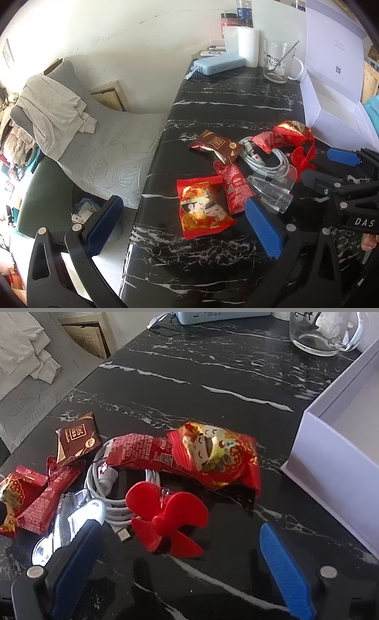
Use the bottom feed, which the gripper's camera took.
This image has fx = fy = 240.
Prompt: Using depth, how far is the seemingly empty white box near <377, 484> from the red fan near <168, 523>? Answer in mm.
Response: approx. 115mm

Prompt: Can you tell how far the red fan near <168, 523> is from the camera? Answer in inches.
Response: approx. 5.0in

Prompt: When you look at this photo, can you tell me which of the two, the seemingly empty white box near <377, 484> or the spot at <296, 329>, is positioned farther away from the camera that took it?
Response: the spot at <296, 329>

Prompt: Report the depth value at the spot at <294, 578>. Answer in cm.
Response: approx. 7.6cm

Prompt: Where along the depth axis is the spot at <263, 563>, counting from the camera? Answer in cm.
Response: approx. 13.4cm

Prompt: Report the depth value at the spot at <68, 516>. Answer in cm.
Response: approx. 14.7cm

